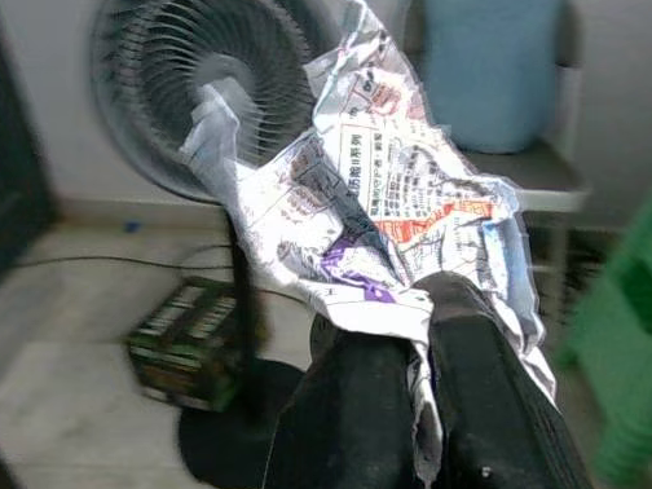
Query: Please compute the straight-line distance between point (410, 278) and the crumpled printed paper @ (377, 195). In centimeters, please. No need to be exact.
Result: 2
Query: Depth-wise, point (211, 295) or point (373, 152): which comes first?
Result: point (373, 152)
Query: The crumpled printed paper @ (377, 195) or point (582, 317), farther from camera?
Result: point (582, 317)
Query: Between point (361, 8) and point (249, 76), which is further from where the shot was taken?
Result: point (249, 76)
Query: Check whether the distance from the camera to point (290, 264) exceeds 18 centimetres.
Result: Nope
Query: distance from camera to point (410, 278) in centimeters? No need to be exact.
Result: 9
